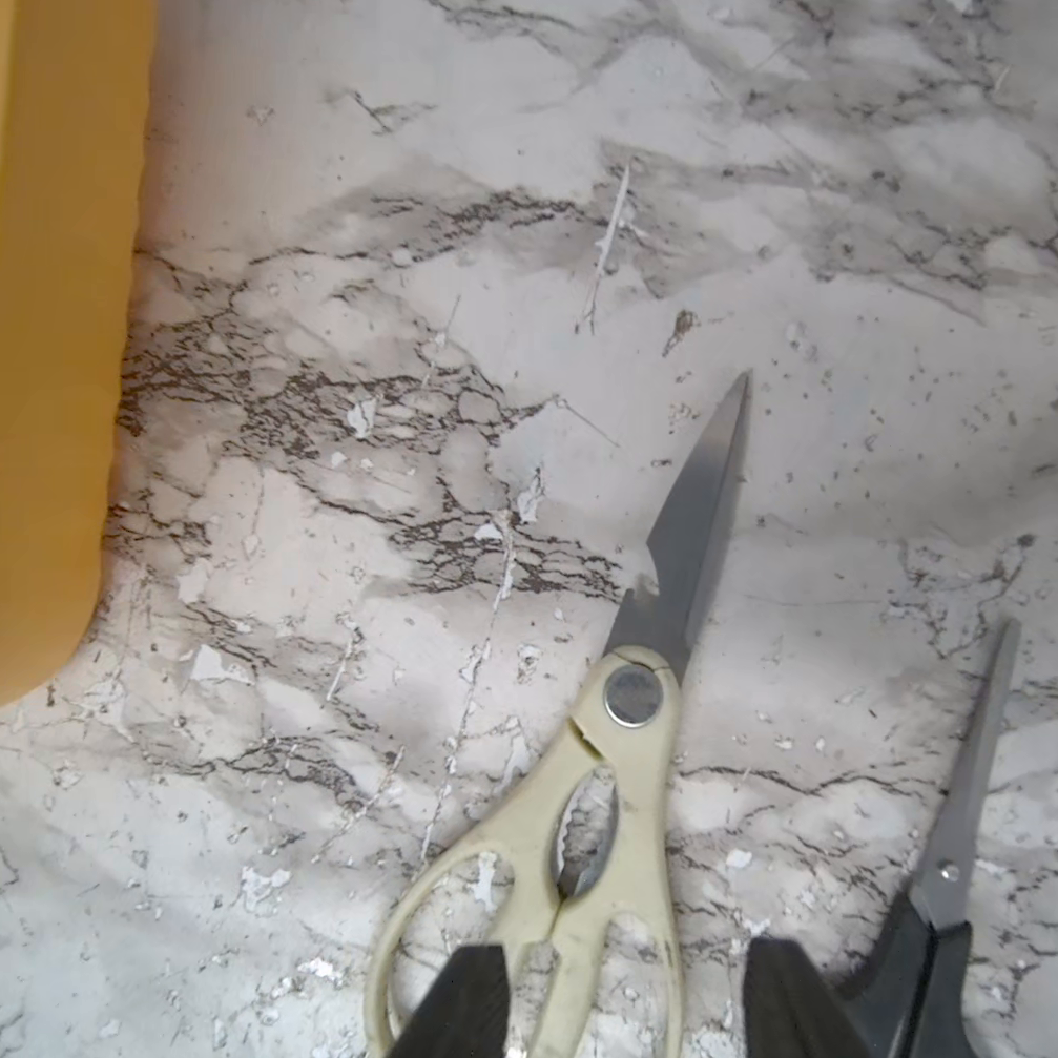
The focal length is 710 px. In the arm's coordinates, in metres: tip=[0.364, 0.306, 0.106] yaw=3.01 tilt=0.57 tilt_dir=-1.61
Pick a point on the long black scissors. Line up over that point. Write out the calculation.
Long black scissors: at (906, 990)
Going straight down, the gripper lands at: (629, 837)
Gap right in the image ≈ 0.069 m
Gap up in the image ≈ -0.034 m
Image right, in the arm's axes = (cos(yaw), sin(yaw)) = (cos(3.01), sin(3.01)) = (-0.991, 0.131)
Image up, in the arm's axes = (-sin(yaw), cos(yaw)) = (-0.131, -0.991)
Move = gap right * image right + gap up * image up = 0.069 * (-0.991, 0.131) + (-0.034) * (-0.131, -0.991) = (-0.064, 0.043) m
New position = tip + move = (0.364, 0.306) + (-0.064, 0.043) = (0.300, 0.349) m
Distance to move = sqrt((-0.064)^2 + 0.043^2) = 0.077 m
Lined up to begin with (within 0.02 m)? 0.077 >= 0.02, so no
